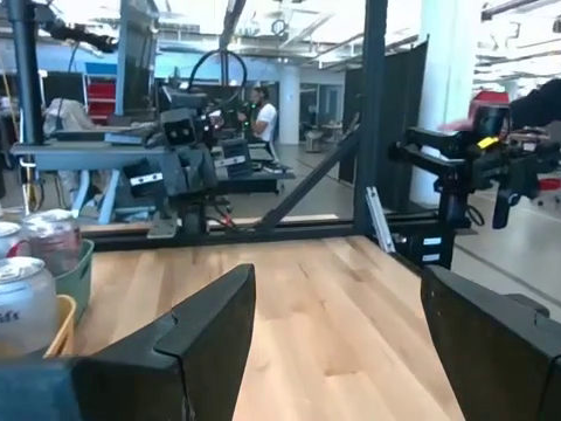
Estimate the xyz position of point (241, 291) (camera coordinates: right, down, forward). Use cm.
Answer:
(-0.9, 1.9, 8.8)

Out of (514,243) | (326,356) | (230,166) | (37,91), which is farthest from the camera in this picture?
(514,243)

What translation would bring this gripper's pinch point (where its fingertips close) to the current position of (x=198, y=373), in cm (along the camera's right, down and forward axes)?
(-3.2, 0.8, -4.3)

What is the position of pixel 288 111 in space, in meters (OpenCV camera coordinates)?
(0.109, -1.321, 5.092)

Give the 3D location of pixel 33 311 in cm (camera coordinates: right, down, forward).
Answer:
(-19.9, 8.2, 31.7)

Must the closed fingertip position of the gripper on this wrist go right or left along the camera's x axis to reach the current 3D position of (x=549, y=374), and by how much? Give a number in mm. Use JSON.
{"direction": "right", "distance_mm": 24}

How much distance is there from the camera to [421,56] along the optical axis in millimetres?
3527

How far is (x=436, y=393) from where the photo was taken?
1.156ft

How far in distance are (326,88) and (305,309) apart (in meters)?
5.059

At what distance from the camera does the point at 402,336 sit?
1.470ft

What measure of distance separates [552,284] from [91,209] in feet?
10.414

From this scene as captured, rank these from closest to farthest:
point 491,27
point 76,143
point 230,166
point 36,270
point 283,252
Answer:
point 36,270 < point 230,166 < point 283,252 < point 76,143 < point 491,27

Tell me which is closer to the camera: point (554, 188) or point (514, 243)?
point (514, 243)

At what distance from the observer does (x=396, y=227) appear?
0.845 m

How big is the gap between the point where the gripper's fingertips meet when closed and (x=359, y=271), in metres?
0.544

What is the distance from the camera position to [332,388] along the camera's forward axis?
362 millimetres

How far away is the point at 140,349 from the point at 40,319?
322 millimetres

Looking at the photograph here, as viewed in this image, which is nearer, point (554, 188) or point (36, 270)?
point (36, 270)

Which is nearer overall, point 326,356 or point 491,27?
point 326,356

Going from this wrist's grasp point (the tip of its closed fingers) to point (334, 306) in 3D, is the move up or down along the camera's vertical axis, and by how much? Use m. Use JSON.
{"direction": "down", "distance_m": 0.113}

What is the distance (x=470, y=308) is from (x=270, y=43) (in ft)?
18.397

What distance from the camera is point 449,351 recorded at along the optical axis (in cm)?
8.7

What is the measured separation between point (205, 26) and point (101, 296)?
203.79 inches

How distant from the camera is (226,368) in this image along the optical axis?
0.079 metres

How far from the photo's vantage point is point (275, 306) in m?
0.517

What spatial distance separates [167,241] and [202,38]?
494.7 cm

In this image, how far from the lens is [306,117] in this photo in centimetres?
521.8
